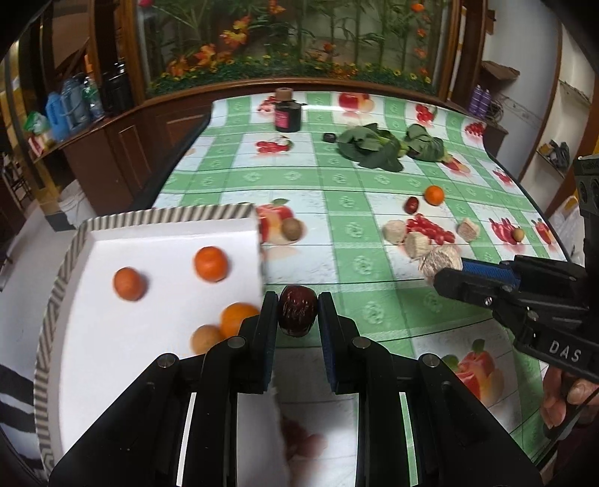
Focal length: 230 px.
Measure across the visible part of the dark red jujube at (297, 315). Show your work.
Physical size ≈ 2.9 cm
Endpoints: (297, 284), (297, 337)
Size in pixels = 337 - 284 = 53 px
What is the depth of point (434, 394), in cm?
4.9
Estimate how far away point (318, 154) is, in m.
0.369
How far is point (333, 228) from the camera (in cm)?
25.6
